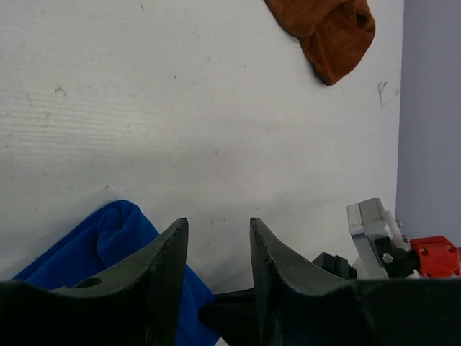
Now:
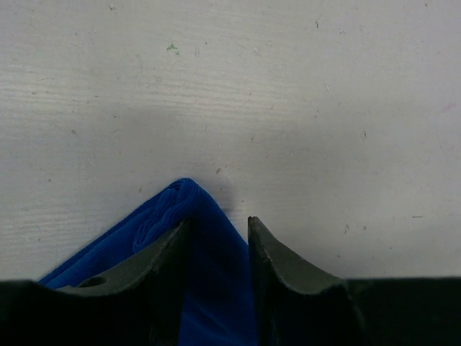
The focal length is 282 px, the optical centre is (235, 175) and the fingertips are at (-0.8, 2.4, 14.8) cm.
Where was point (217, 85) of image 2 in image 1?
[101, 119]
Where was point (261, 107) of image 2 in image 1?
[138, 136]
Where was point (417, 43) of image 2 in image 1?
[243, 91]
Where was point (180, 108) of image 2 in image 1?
[69, 138]
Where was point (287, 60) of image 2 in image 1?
[155, 101]
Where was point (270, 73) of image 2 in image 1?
[143, 110]
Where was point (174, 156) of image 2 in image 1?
[67, 178]
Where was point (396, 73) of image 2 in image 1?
[232, 110]
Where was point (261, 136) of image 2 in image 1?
[140, 158]
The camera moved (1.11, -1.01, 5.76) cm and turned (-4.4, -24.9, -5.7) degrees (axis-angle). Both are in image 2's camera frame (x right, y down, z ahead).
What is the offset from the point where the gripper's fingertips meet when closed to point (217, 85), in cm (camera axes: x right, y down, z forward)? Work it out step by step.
In image 1: (101, 119)
Lens distortion: small, but the point shifts too little to triangulate reliably
Estimated depth ≈ 15.5 cm
Right of the camera = (x − centre x) × depth ÷ focal length = (217 − 235) × 15.5 ÷ 282 = -1.0 cm
Down from the camera = (y − centre y) × depth ÷ focal length = (85 − 175) × 15.5 ÷ 282 = -4.9 cm
Offset = (right, down, depth) − fingertips = (-1.0, -4.9, 15.5) − (-0.8, 2.4, 14.8) = (-0.2, -7.3, 0.7) cm
Is that point where the fingertips would close? no
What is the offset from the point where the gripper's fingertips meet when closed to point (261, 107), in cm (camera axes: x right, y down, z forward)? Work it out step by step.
In image 1: (138, 136)
Lens distortion: small
With the camera's turn undone = (138, 136) rotated by (4.4, 24.9, 5.7) degrees = (269, 113)
Disparity in x = 269 − 261 = 8 px, too small to triangulate
Estimated depth ≈ 16.4 cm
Right of the camera = (x − centre x) × depth ÷ focal length = (261 − 235) × 16.4 ÷ 282 = 1.5 cm
Down from the camera = (y − centre y) × depth ÷ focal length = (107 − 175) × 16.4 ÷ 282 = -4.0 cm
Offset = (right, down, depth) − fingertips = (1.5, -4.0, 16.4) − (-0.8, 2.4, 14.8) = (2.3, -6.4, 1.6) cm
Is that point where the fingertips would close? no
